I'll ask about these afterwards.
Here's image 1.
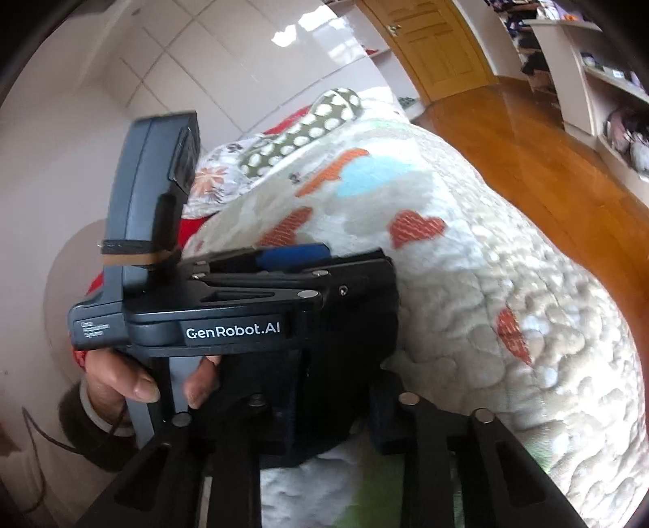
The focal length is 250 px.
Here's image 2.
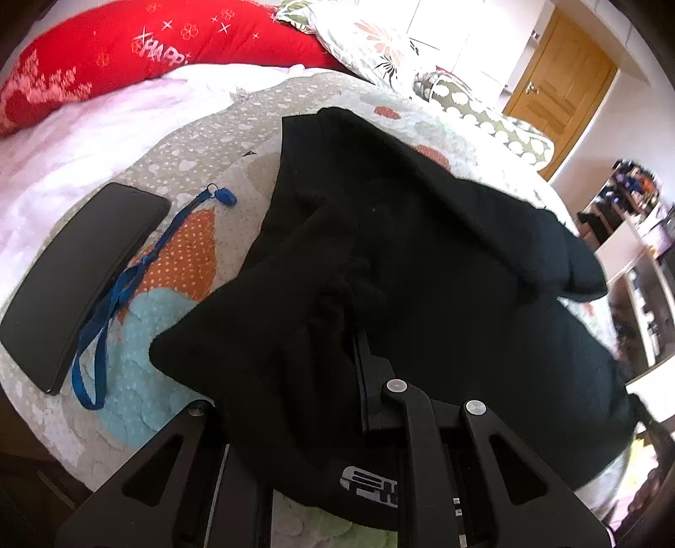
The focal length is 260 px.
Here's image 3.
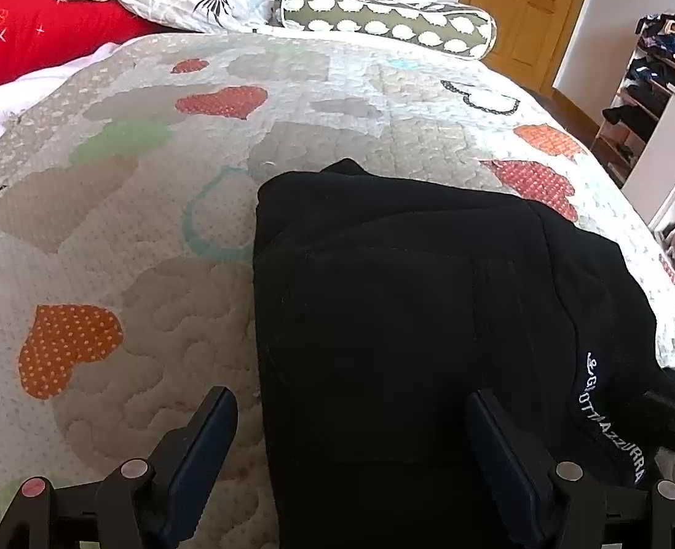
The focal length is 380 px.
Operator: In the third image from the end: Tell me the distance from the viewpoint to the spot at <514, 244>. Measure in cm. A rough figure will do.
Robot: 14
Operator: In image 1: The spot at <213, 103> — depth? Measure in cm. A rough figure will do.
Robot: 160
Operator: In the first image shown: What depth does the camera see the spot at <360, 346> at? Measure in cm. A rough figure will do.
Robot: 10
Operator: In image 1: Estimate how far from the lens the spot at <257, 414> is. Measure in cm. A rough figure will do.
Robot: 7
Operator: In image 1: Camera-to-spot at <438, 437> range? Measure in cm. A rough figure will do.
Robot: 6
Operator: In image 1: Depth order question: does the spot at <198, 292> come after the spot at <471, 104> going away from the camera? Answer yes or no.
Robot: No
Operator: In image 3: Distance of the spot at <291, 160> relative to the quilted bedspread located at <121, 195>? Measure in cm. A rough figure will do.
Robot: 12
